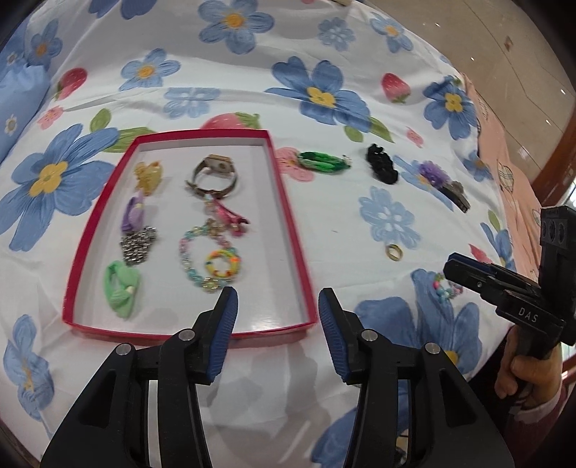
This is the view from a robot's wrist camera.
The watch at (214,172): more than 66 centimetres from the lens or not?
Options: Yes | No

No

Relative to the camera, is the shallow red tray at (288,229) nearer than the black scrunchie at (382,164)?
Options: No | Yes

Yes

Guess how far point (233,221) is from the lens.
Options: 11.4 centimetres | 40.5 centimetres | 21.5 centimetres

21.5 centimetres

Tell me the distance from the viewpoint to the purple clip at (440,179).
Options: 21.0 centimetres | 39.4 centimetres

39.4 centimetres

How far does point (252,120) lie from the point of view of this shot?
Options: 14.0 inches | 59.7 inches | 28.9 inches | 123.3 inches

14.0 inches

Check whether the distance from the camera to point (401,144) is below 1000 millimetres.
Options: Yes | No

Yes

